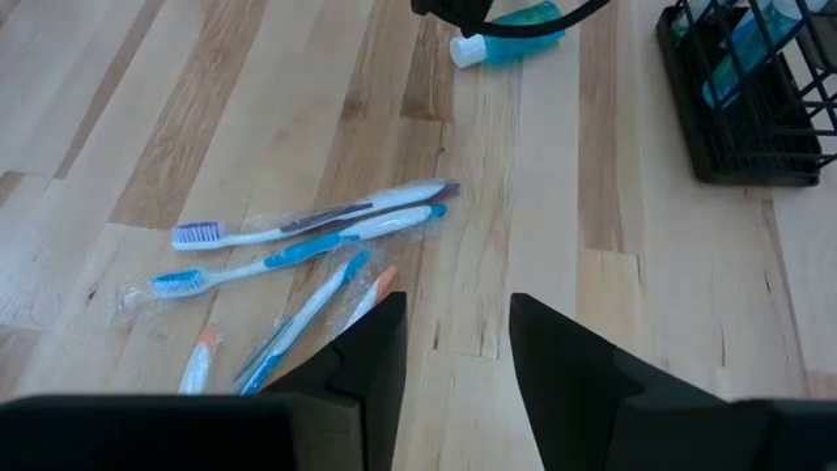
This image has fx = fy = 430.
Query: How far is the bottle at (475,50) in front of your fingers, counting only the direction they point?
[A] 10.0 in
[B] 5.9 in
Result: A
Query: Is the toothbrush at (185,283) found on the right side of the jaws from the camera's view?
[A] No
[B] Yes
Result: A
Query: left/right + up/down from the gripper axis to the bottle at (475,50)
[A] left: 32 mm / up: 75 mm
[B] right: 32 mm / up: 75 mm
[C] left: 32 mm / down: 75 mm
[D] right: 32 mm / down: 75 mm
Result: B
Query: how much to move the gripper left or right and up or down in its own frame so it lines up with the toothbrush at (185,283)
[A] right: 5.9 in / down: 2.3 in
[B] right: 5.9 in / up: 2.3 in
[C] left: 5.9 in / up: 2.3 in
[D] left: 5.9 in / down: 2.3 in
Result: D
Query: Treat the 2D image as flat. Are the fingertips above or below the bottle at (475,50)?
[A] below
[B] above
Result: A
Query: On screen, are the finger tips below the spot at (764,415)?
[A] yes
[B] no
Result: B
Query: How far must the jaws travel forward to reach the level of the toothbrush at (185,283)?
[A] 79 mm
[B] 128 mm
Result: B
